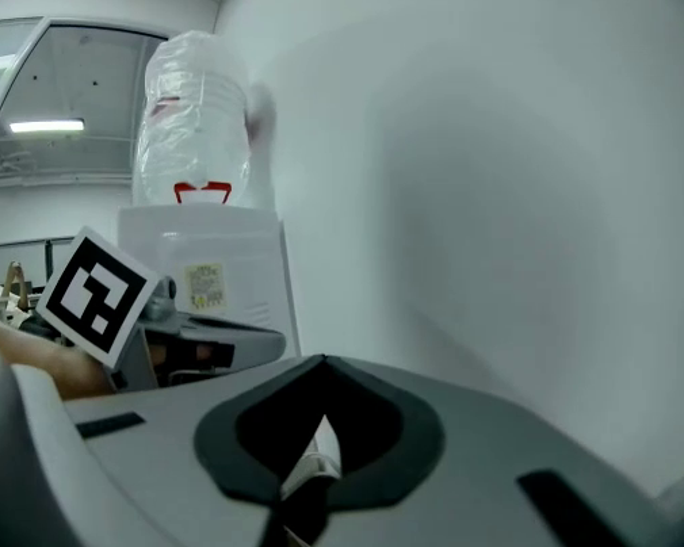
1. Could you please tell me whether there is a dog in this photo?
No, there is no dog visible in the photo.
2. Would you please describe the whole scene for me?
The view looks past a grey gripper-like device toward a plain pale wall. On the left, a large clear bottle wrapped in plastic sits on top of a white appliance, and a black-and-white square marker is in front of it. A ceiling light and part of a room can be seen in the background.
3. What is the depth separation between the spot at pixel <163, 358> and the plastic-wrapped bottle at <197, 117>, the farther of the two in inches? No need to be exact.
6
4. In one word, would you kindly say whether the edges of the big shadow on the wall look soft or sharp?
Soft
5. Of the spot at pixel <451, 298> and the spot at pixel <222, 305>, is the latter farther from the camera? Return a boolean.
True
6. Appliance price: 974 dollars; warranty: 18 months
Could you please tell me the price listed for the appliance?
The listed price of the appliance is 974 dollars.
